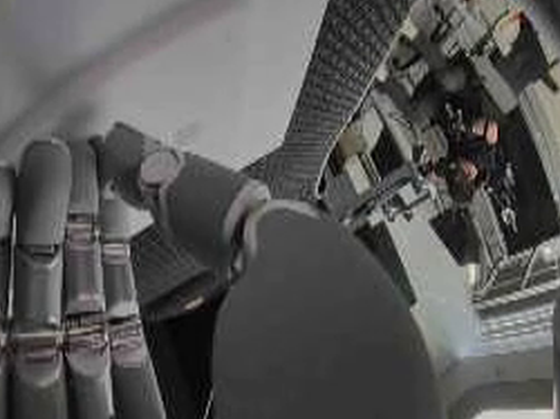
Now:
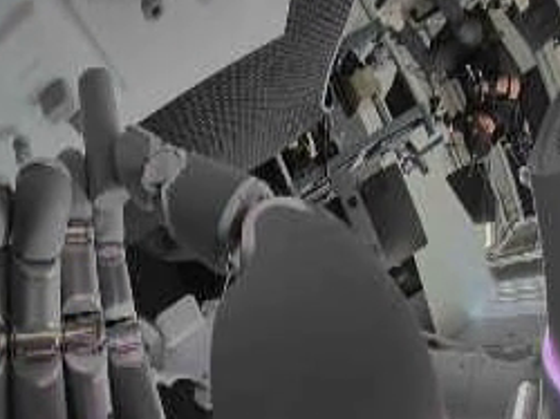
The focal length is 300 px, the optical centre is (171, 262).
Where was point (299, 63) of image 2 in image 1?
[294, 162]
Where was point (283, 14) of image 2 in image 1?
[282, 128]
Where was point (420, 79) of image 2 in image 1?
[403, 127]
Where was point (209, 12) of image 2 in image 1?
[192, 146]
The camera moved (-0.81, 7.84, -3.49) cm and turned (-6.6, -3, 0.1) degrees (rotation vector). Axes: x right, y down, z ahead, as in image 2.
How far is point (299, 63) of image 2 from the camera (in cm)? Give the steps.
Match in image 1: (294, 162)
Lens distortion: too large to triangulate
Estimated depth: about 33.1 cm
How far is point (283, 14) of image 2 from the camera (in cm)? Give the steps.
Match in image 1: (282, 128)
Lens distortion: too large to triangulate
Estimated depth: about 23.3 cm
